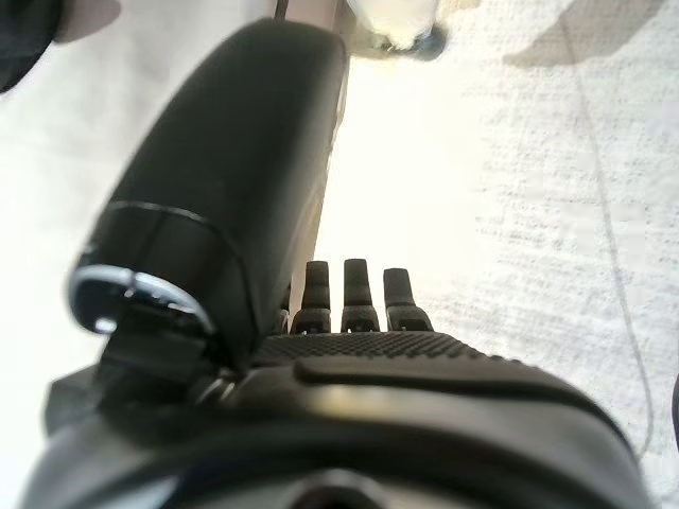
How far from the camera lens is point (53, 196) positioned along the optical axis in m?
0.361

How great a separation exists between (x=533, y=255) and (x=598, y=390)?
11.44 inches

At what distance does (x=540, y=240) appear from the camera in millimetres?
583

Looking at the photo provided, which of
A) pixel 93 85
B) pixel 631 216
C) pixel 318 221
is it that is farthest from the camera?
pixel 318 221

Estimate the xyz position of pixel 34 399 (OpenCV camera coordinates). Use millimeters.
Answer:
(-410, 216, 466)

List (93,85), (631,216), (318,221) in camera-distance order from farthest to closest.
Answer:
(318,221), (631,216), (93,85)

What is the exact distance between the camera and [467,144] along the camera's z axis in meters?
0.596

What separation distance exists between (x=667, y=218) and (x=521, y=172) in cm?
22.9

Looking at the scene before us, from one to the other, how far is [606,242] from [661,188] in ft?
0.362

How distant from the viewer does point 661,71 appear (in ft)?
1.534

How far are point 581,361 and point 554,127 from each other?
43.2 cm

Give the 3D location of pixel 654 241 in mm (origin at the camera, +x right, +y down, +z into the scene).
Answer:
(561, -19, 516)

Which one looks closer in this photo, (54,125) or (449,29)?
(54,125)

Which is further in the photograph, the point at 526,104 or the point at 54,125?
the point at 526,104

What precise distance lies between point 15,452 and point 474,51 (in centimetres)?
104.3

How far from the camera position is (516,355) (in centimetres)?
64.7

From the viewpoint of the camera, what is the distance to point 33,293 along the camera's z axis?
1.318ft

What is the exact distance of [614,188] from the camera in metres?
0.523

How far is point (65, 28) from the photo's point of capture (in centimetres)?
27.9

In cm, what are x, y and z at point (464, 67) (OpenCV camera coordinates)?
(27.0, -33.3, 57.2)

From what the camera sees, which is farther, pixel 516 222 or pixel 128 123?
pixel 516 222

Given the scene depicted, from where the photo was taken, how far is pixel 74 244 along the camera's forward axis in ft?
1.249

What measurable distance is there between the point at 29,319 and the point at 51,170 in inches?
8.17
